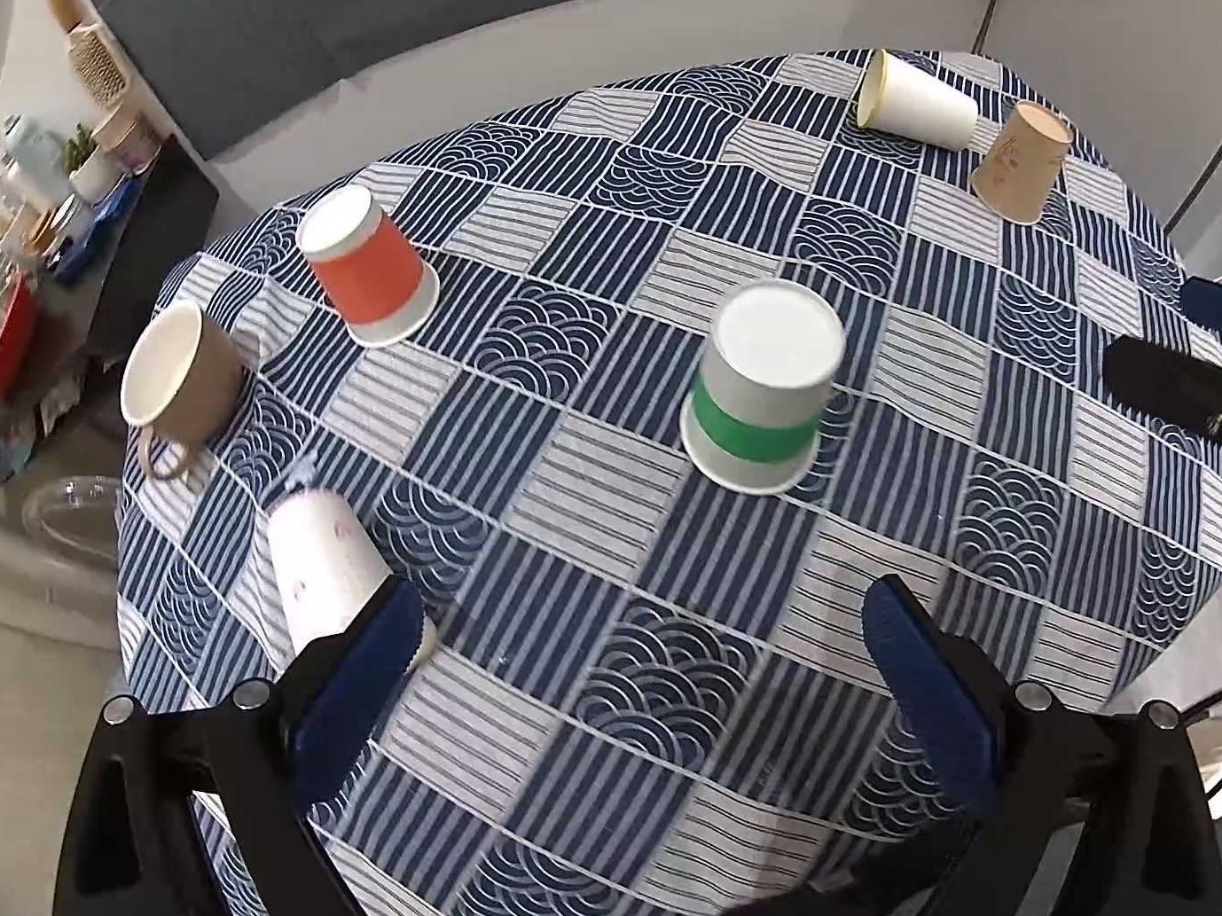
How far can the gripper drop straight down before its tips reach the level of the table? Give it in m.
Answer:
0.136 metres.
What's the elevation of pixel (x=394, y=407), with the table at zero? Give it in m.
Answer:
0.000 metres.
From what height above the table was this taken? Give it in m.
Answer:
0.270 metres.
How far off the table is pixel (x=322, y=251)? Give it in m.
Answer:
0.086 metres.
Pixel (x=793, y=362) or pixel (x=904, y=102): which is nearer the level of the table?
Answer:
Pixel (x=904, y=102).
